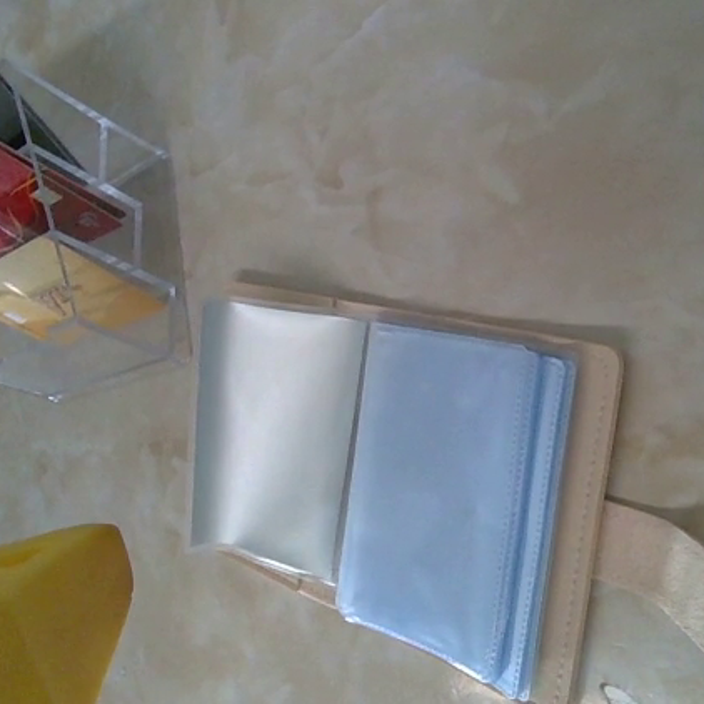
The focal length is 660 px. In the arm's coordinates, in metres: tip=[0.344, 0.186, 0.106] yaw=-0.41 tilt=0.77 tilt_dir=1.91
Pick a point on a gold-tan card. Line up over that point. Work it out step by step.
Gold-tan card: pixel (49, 291)
Where the gripper would land: (648, 470)
Gap right in the picture ~ -0.222 m
Gap up in the picture ~ 0.057 m
Picture right, in the arm's axes = (cos(yaw), sin(yaw)) = (cos(-0.41), sin(-0.41)) = (0.917, -0.399)
Picture up, in the arm's axes = (-sin(yaw), cos(yaw)) = (0.399, 0.917)
Move = gap right * picture right + gap up * picture up = -0.222 * (0.917, -0.399) + 0.057 * (0.399, 0.917) = (-0.181, 0.141) m
Goal = tip + move = (0.344, 0.186) + (-0.181, 0.141) = (0.163, 0.327) m
Length of the move = sqrt((-0.181)**2 + 0.141**2) = 0.229 m
Lined up before moving (within 0.02 m)? 0.229 >= 0.02, so no
